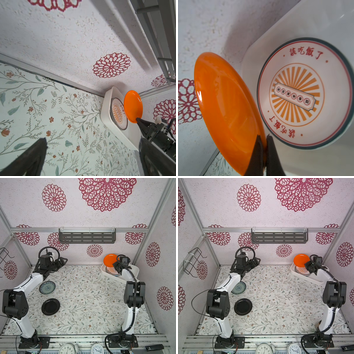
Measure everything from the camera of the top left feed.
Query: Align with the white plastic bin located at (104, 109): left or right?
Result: Right.
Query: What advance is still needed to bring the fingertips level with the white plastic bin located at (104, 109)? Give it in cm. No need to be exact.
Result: 34 cm.
